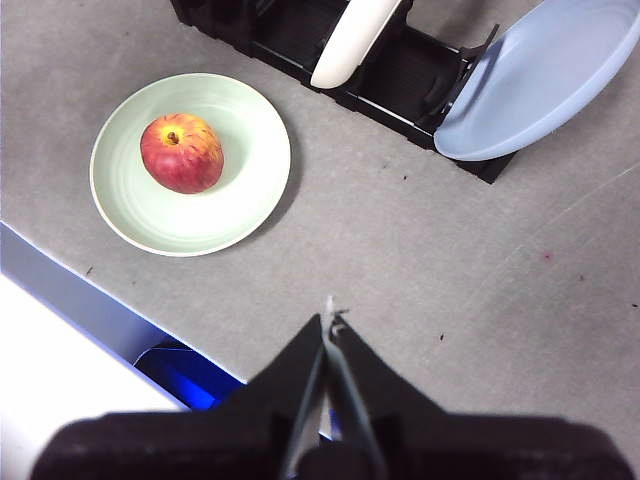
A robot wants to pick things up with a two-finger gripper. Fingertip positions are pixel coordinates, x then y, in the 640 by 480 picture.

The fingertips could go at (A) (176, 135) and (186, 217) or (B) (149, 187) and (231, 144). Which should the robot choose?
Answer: B

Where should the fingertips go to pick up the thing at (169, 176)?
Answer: [[144, 182], [225, 133]]

